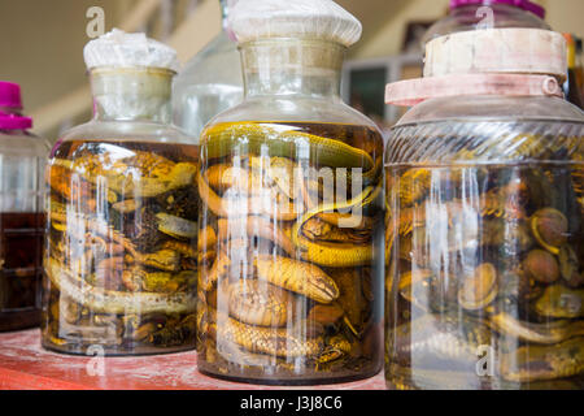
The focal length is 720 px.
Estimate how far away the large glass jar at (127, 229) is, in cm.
68.5
